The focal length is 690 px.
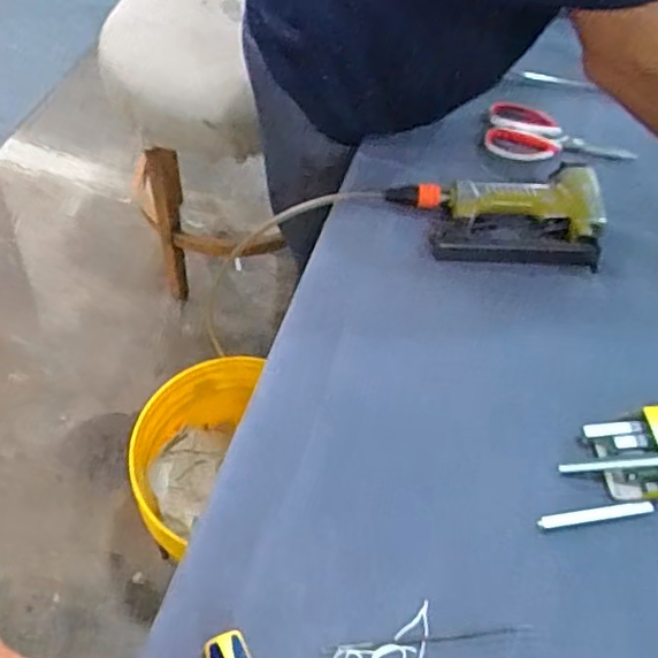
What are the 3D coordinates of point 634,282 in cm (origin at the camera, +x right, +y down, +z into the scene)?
(33.0, -5.0, 74.7)

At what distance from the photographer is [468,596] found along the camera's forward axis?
55.8cm

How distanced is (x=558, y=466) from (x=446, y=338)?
16.3 cm

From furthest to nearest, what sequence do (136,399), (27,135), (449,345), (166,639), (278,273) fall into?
(27,135) > (278,273) > (136,399) > (449,345) > (166,639)

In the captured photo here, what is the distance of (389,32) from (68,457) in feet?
3.362

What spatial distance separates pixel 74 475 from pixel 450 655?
101.5 centimetres

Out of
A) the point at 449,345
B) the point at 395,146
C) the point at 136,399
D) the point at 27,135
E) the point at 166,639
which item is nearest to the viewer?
the point at 166,639

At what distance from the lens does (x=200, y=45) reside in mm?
1213

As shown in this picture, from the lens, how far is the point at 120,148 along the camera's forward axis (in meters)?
1.854

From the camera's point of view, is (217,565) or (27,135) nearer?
(217,565)

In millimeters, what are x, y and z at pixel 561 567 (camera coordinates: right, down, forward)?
(193, 198, 574)

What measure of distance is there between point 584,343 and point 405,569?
297 millimetres

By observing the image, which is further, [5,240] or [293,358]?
[5,240]

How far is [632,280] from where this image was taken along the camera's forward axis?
2.455 ft

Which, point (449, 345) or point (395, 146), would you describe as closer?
point (449, 345)

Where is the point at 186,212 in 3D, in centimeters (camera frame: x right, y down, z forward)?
(-36.6, -30.1, 178.2)

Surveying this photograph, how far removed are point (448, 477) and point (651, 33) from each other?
400 mm

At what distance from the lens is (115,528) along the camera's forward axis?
1313mm

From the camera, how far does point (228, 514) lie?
22.73 inches

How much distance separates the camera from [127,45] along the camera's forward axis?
1256 mm

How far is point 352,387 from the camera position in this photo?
26.23 inches

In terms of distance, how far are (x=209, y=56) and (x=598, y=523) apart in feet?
3.213

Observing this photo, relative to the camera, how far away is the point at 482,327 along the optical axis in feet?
2.332
